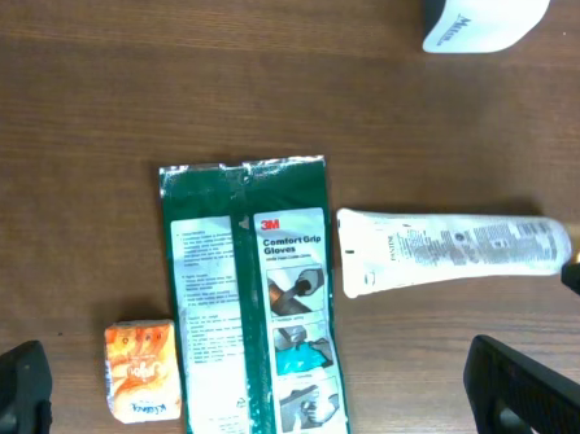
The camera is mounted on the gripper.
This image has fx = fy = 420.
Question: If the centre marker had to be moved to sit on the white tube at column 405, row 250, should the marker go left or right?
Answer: right

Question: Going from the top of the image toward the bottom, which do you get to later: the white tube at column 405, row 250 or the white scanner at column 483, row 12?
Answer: the white tube

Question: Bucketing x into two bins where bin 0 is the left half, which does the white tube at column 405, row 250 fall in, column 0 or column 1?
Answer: column 1

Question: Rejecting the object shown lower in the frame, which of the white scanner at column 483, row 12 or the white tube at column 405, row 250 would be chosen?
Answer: the white scanner

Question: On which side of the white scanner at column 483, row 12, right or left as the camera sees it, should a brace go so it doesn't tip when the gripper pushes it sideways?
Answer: right

